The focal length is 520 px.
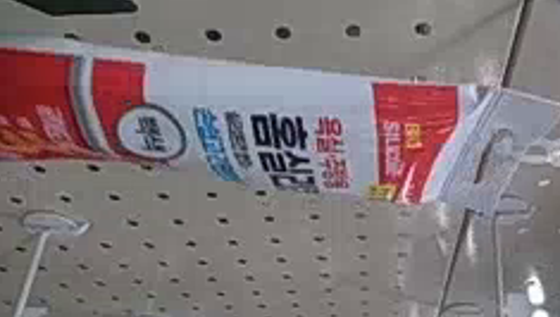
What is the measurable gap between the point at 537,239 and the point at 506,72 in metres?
0.169

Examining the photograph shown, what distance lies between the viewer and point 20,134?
0.429 feet

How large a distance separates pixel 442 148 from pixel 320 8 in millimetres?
105

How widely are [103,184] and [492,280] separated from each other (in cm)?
29.3

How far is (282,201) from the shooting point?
1.045 feet

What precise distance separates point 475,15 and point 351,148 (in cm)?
11.5

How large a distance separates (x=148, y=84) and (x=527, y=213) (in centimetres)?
27.1

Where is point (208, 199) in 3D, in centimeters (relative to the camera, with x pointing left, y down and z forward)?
(4.1, 2.4, 32.0)

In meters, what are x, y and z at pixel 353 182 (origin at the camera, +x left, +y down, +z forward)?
(-0.019, 0.006, 0.129)

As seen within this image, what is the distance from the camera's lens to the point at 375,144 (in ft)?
0.393

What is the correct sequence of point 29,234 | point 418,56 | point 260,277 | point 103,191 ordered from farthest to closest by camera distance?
1. point 260,277
2. point 29,234
3. point 103,191
4. point 418,56

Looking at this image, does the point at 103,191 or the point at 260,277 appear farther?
the point at 260,277

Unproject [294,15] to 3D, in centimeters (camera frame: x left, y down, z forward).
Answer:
(-0.7, -5.7, 21.0)

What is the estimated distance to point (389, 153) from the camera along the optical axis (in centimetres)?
12.2

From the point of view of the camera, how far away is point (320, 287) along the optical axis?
41.8cm

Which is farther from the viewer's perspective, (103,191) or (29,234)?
(29,234)

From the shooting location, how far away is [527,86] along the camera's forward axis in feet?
0.747

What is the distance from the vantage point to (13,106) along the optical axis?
0.415 ft

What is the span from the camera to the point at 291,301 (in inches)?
17.45

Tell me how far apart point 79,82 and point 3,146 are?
28 mm

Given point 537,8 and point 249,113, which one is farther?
point 537,8

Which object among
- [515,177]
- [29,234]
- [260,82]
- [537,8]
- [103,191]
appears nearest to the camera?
[260,82]

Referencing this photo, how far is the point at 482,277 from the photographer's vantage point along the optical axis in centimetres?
39.3
